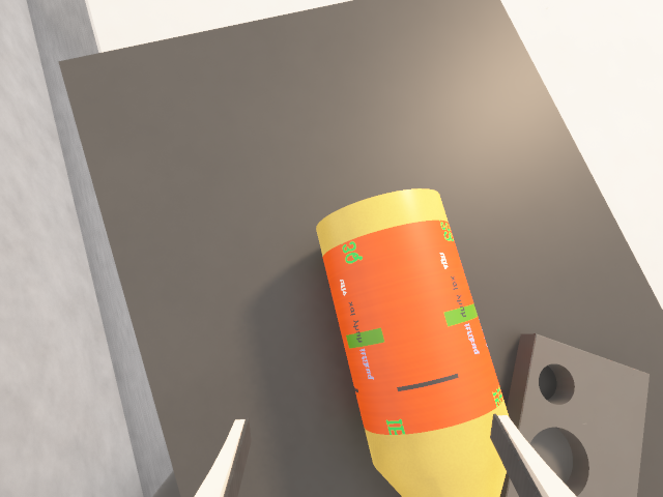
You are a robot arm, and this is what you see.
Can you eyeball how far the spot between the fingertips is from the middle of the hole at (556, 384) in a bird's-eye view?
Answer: roughly 4.8 in
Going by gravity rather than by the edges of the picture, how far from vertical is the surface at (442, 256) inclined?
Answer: roughly 64°
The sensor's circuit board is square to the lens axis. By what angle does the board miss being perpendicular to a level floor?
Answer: roughly 75°
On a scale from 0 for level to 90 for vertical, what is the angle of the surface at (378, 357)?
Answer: roughly 46°
